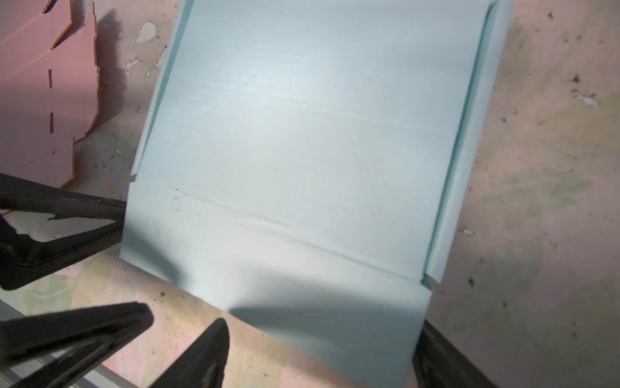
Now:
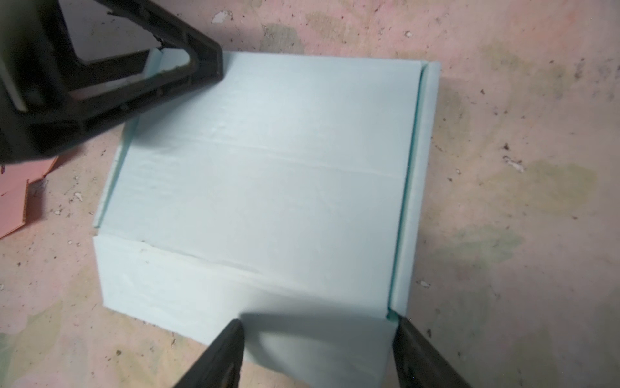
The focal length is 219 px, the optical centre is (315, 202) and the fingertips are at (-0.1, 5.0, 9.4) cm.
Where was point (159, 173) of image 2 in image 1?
[192, 123]
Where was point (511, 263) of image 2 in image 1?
[573, 210]
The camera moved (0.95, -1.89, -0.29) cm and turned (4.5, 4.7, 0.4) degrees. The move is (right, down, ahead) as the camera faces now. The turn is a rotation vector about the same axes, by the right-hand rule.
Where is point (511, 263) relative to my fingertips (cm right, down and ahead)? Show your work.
Match in image 1: (573, 210)
Lens distortion: small
With the camera's turn undone = (573, 210) rotated by (-4.5, -4.7, -0.4) degrees = (535, 224)
Shift in y = 224 − 263 = -39 px
Pixels from centre = 224 − 202 = 22 px
Depth = (focal length × move down − pixels from centre × move ahead) / shift = (219 × (-1.89) − 22 × (-0.29)) / (-39) = (-413.91 − (-6.38)) / (-39) = -407.53 / (-39) = 10.4 cm
Right of the camera ≈ 9.3 cm
Down from the camera ≈ 2.7 cm
Offset = (right, down, depth) − fingertips = (9.3, 2.7, 10.4) − (-0.1, 5.0, 9.4) = (9.4, -2.3, 1.0) cm
Between the fingers? no
